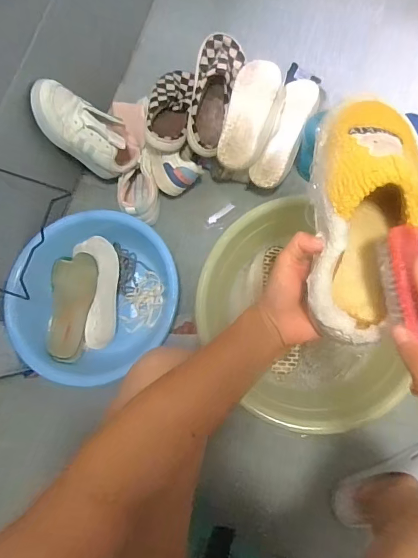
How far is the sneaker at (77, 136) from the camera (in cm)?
77.1
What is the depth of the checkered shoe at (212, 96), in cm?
83.2
